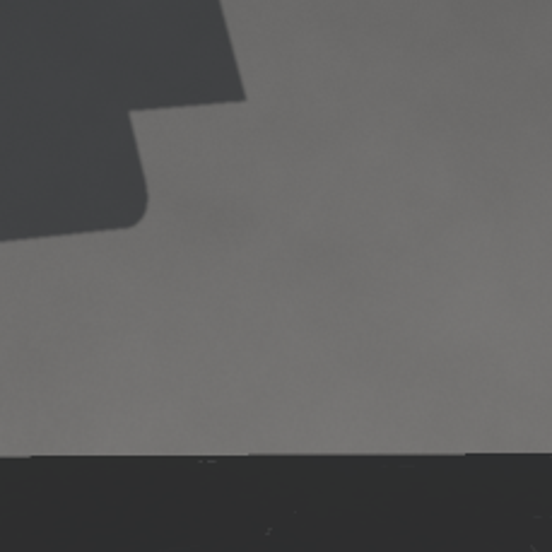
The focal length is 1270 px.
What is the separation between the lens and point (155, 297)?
25.1cm

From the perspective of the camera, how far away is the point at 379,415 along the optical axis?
9.91 inches

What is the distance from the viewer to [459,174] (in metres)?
0.277

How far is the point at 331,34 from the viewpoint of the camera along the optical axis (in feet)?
0.932

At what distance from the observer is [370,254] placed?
0.868ft
